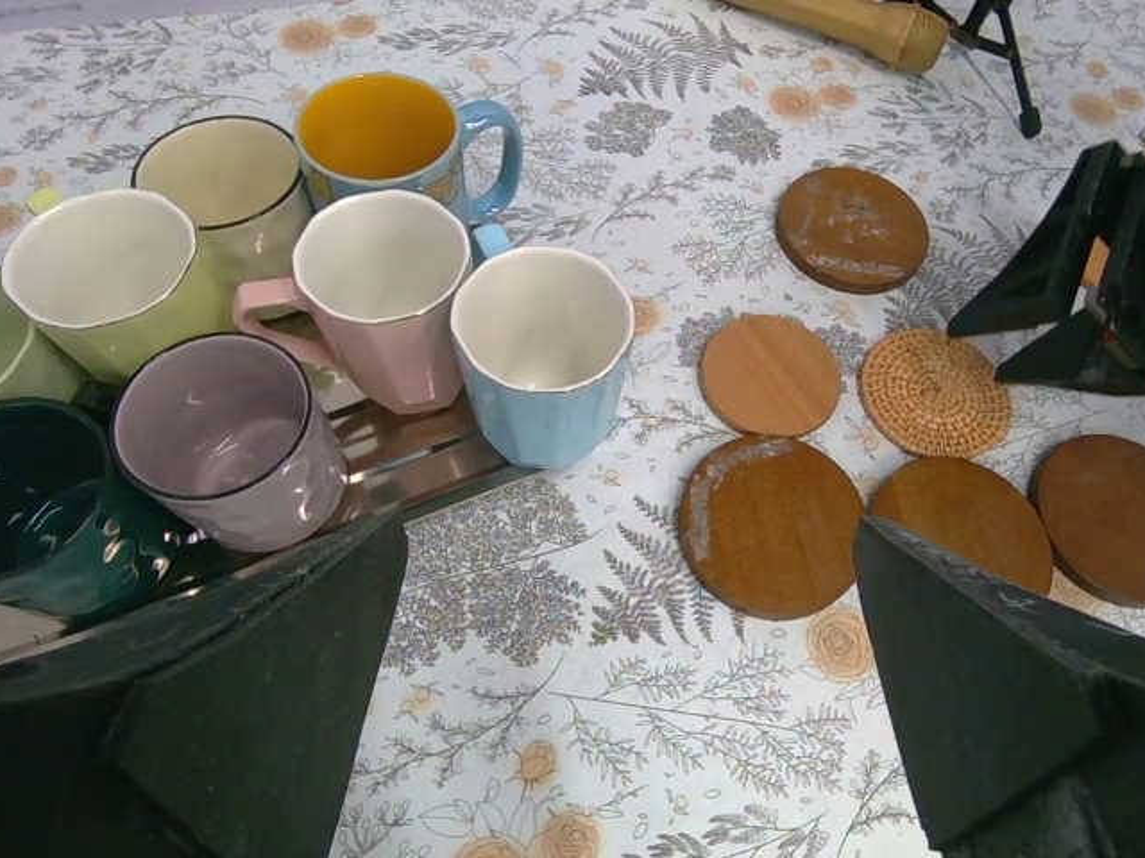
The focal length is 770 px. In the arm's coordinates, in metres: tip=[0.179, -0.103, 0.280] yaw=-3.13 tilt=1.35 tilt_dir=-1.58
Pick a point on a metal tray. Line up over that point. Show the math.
Metal tray: pixel (414, 454)
Spot straight below the gripper: (585, 721)
Gap right in the image ≈ -0.104 m
Gap up in the image ≈ 0.143 m
Image right, in the arm's axes = (cos(yaw), sin(yaw)) = (cos(-3.13), sin(-3.13)) = (-1.000, -0.012)
Image up, in the arm's axes = (-sin(yaw), cos(yaw)) = (0.012, -1.000)
Move = gap right × image right + gap up × image up = -0.104 × (-1.000, -0.012) + 0.143 × (0.012, -1.000) = (0.106, -0.142) m
Goal = tip + move = (0.179, -0.103) + (0.106, -0.142) = (0.285, -0.245) m
Length of the move = √(0.106² + (-0.142)²) = 0.177 m
Lined up before the move (within 0.02 m)? 0.177 ≥ 0.02, so no
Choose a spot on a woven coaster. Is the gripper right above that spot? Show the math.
Woven coaster: pixel (934, 392)
Spot straight below the gripper: (585, 721)
Gap right in the image ≈ 0.216 m
Gap up in the image ≈ 0.203 m
Image right, in the arm's axes = (cos(yaw), sin(yaw)) = (cos(-3.13), sin(-3.13)) = (-1.000, -0.012)
Image up, in the arm's axes = (-sin(yaw), cos(yaw)) = (0.012, -1.000)
Move = gap right × image right + gap up × image up = 0.216 × (-1.000, -0.012) + 0.203 × (0.012, -1.000) = (-0.214, -0.206) m
Goal = tip + move = (0.179, -0.103) + (-0.214, -0.206) = (-0.035, -0.309) m
Length of the move = √((-0.214)² + (-0.206)²) = 0.297 m
Lined up (within 0.02 m)? 0.297 ≥ 0.02, so no
